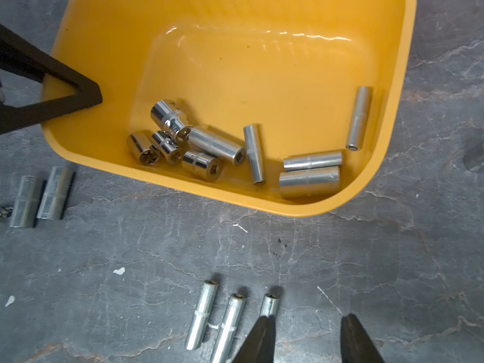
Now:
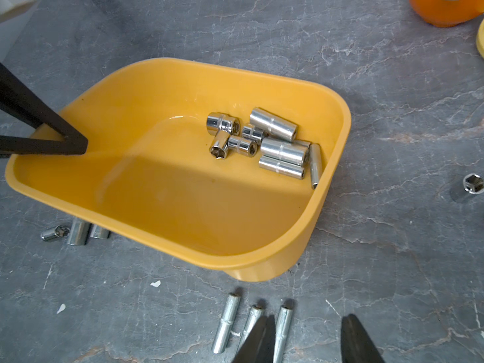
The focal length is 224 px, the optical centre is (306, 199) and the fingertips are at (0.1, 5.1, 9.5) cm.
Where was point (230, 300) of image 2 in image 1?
[205, 288]
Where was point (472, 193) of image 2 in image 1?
out of view
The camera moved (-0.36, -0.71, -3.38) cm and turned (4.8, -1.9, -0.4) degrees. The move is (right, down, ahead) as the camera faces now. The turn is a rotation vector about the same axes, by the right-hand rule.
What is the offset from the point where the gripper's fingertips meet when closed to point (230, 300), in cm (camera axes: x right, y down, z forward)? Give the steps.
In image 1: (205, 288)
Lens distortion: small
Corrected for the turn = (205, 288) rotated by (-4.8, 1.9, 0.4) degrees = (210, 308)
Parallax in x = 210 - 230 = -20 px
Pixels from centre = 210 - 306 = -96 px
Depth = (focal length * move right - pixels from centre * move ahead) / parallax = (224 * (-0.36) - (-96) * (-3.38)) / (-20) = (-80.64 - 324.48) / (-20) = -405.12 / (-20) = 20.3 cm
Right of the camera ≈ -6.9 cm
Down from the camera ≈ 8.5 cm
Offset = (right, down, depth) - fingertips = (-6.9, 8.5, 20.3) - (0.1, 5.1, 9.5) = (-7.0, 3.4, 10.8) cm
Would the fingertips close on that exact spot? no
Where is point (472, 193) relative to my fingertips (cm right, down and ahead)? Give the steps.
In image 1: out of view, so can't triangulate
Depth by eye ≈ 17.7 cm
Right of the camera = (x - centre x) * depth / focal length = (472 - 306) * 17.7 / 224 = 13.1 cm
Down from the camera = (y - centre y) * depth / focal length = (193 - 199) * 17.7 / 224 = -0.5 cm
Offset = (right, down, depth) - fingertips = (13.1, -0.5, 17.7) - (0.1, 5.1, 9.5) = (13.0, -5.6, 8.2) cm
Would the fingertips close on that exact spot? no
